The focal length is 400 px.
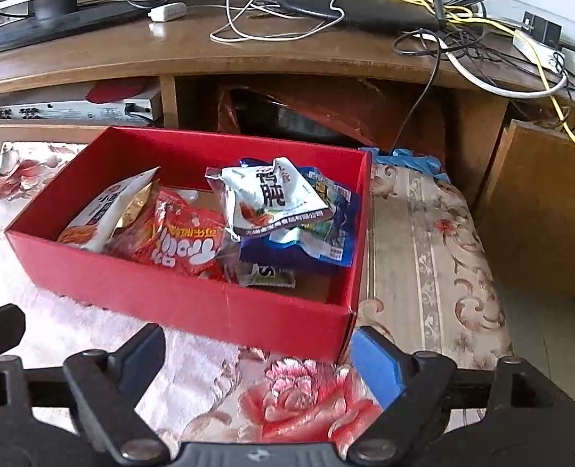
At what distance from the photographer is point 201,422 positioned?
244 millimetres

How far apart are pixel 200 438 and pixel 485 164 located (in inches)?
19.31

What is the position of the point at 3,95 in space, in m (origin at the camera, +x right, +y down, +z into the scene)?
(-0.464, -0.235, 0.506)

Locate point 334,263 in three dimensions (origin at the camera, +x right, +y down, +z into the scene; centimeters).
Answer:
(3.3, 2.1, 27.5)

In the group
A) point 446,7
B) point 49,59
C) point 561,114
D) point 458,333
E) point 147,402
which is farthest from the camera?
point 446,7

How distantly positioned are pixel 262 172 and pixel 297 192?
3.1 cm

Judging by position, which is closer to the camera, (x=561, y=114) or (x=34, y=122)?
(x=561, y=114)

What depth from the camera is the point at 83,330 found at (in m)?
0.286

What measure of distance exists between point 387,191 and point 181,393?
0.962ft

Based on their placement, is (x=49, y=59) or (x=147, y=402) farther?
(x=49, y=59)

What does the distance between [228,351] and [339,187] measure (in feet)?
0.518

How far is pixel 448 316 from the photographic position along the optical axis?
1.015 ft

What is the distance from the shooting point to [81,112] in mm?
480

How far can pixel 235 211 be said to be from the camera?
265 mm

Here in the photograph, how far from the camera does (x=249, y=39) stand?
0.433 metres

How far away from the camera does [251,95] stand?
50.3 centimetres

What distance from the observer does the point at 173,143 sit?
0.391 meters

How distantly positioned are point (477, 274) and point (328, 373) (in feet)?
0.569

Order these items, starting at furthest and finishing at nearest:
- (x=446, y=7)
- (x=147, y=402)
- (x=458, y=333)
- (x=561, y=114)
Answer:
(x=446, y=7), (x=561, y=114), (x=458, y=333), (x=147, y=402)

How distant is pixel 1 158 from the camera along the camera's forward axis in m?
0.458

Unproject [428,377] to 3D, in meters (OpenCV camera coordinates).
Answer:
(0.032, 0.032, 0.082)

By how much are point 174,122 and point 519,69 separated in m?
0.467

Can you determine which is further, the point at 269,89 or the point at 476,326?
the point at 269,89
